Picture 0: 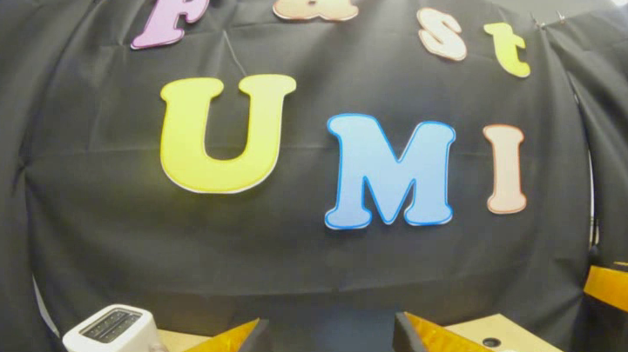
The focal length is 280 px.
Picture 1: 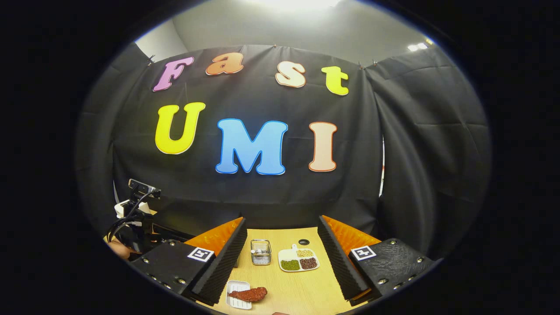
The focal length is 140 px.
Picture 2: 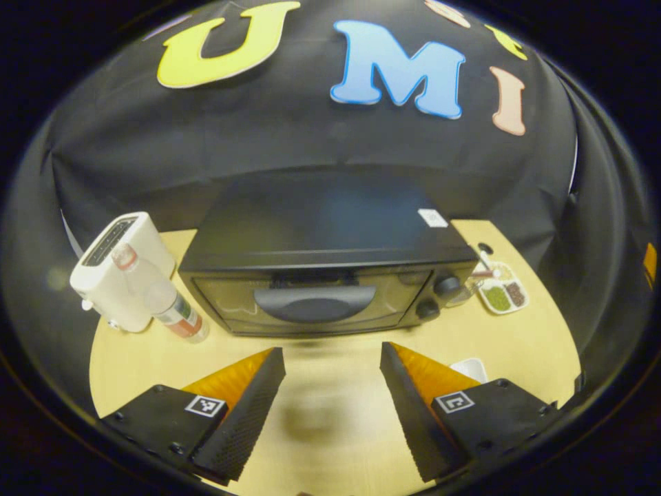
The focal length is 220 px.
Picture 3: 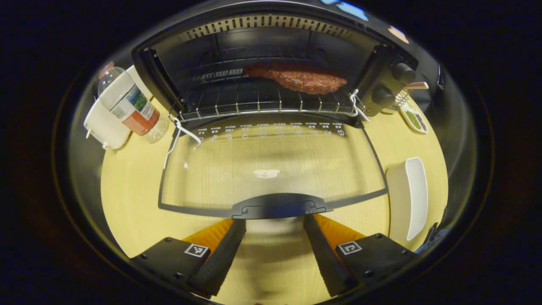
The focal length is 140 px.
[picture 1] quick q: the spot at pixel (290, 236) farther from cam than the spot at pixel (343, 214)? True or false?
false
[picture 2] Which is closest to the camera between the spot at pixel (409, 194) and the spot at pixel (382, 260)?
the spot at pixel (382, 260)
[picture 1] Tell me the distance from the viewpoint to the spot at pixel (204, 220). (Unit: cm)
60 centimeters
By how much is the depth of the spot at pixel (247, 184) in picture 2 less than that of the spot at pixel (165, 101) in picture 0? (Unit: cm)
36 centimeters
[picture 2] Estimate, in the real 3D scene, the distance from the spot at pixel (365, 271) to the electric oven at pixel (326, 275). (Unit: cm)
3 centimeters
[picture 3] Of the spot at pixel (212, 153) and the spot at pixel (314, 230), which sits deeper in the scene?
the spot at pixel (212, 153)
